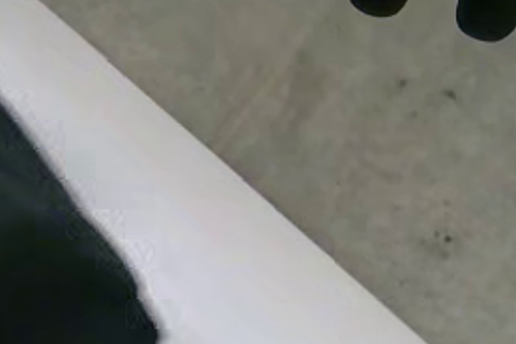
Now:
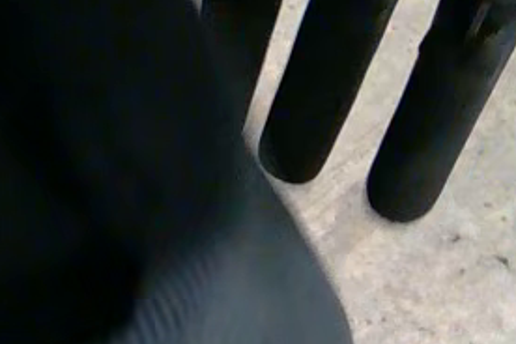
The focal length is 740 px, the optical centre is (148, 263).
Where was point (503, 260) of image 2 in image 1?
[450, 94]
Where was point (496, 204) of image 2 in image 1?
[433, 35]
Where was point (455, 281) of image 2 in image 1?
[409, 124]
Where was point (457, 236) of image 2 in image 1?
[403, 81]
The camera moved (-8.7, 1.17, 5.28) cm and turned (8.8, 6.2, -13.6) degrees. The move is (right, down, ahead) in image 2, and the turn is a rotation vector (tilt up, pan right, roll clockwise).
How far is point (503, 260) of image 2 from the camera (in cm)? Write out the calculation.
In image 1: (450, 94)
Lens distortion: small
Corrected for the turn = (450, 94) rotated by (-8.8, -6.2, 13.6) degrees = (373, 276)
Disparity in x = 373 - 503 = -130 px
Pixels from centre = 373 - 148 = 225 px
Depth = (focal length * move right - pixels from centre * move ahead) / disparity = (740 * (-8.7) - 225 * 5.28) / (-130) = (-6438 - 1188) / (-130) = -7626 / (-130) = 58.7 cm
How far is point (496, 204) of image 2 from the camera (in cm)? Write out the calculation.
In image 1: (433, 35)
Lens distortion: small
Corrected for the turn = (433, 35) rotated by (-8.8, -6.2, 13.6) degrees = (368, 218)
Disparity in x = 368 - 496 = -128 px
Pixels from centre = 368 - 148 = 220 px
Depth = (focal length * move right - pixels from centre * move ahead) / disparity = (740 * (-8.7) - 220 * 5.28) / (-128) = (-6438 - 1161.6) / (-128) = -7599.6 / (-128) = 59.4 cm
